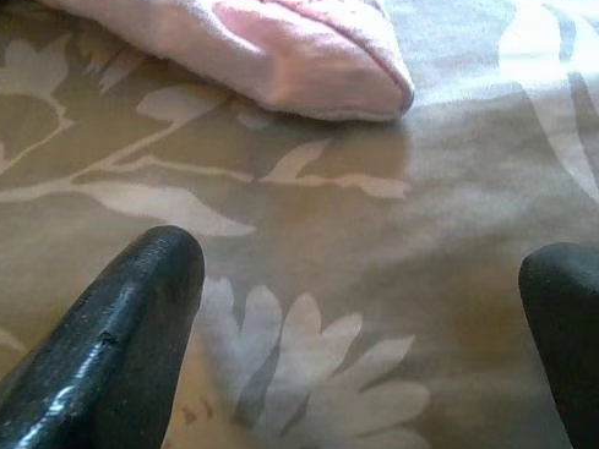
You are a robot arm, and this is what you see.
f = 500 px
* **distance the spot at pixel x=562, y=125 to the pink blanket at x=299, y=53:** 0.076 meters
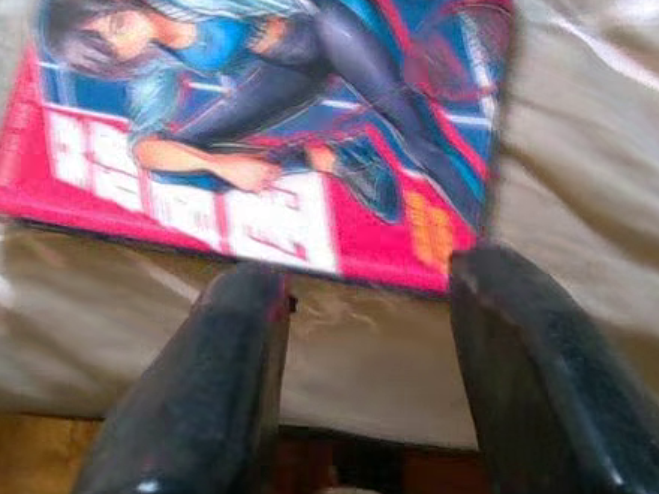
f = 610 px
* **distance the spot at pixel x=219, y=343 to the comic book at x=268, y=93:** 0.204 meters
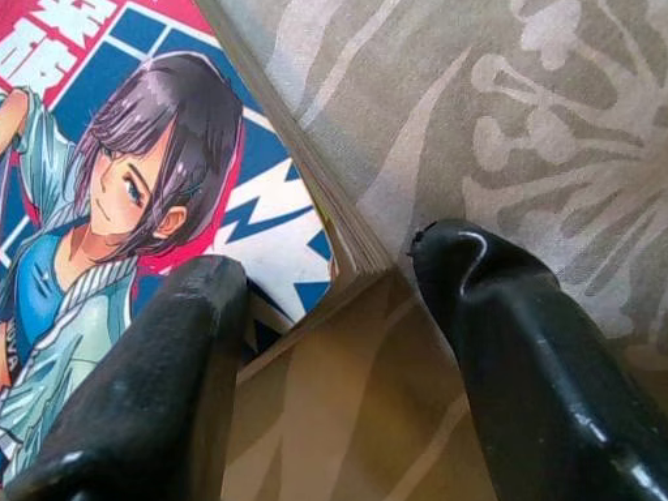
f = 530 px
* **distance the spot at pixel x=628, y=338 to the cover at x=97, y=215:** 0.124 meters
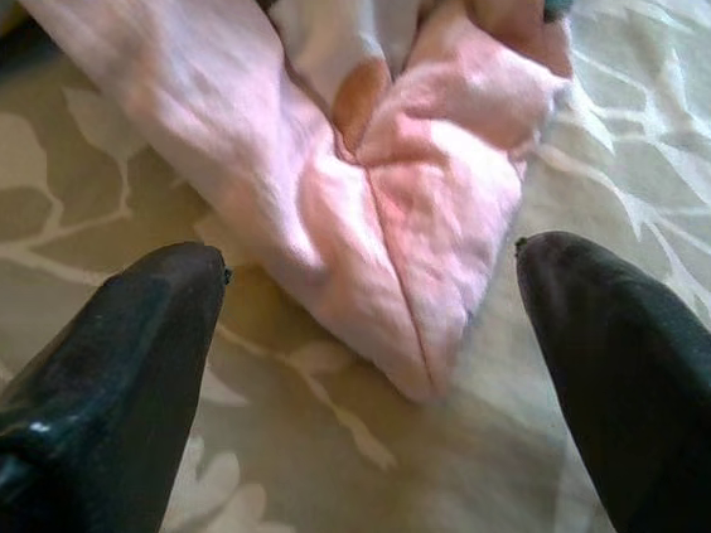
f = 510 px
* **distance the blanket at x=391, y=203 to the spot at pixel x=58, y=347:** 0.074 meters
